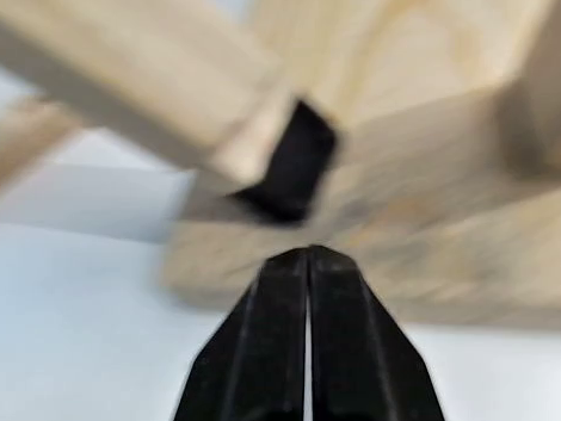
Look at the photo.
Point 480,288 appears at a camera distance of 3.4 in.
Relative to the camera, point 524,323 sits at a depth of 3.3 in.
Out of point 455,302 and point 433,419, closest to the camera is point 433,419.
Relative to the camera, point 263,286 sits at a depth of 2.9 in.
